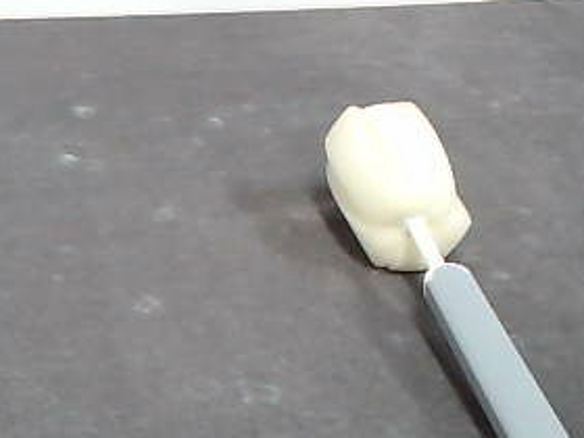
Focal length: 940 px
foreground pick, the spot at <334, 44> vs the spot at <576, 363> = spot at <576, 363>
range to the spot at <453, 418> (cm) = 33.6
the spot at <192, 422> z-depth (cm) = 32.0
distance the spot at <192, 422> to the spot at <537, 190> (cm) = 26.9
